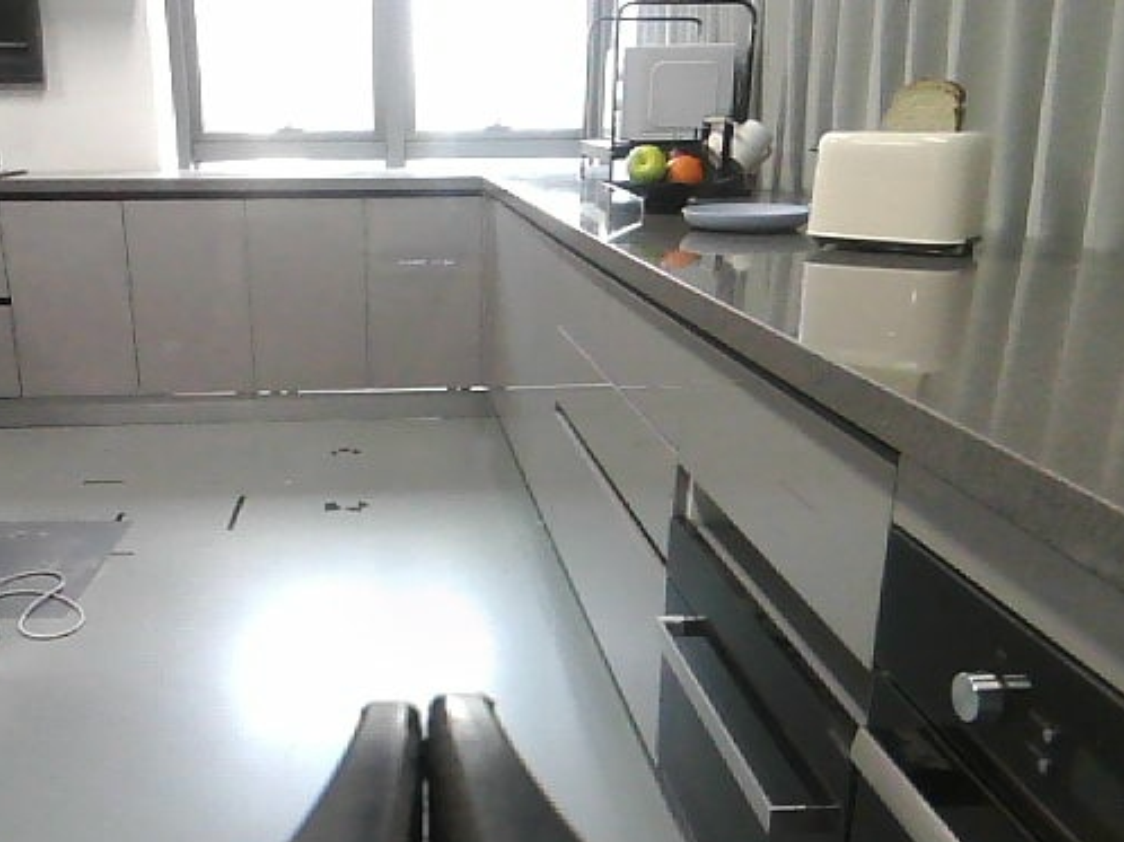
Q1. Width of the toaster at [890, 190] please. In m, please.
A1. 0.143m

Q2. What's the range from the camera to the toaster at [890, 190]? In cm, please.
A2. 147.6cm

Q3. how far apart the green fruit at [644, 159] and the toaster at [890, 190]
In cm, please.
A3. 68.5cm

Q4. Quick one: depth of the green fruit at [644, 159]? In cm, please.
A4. 209.1cm

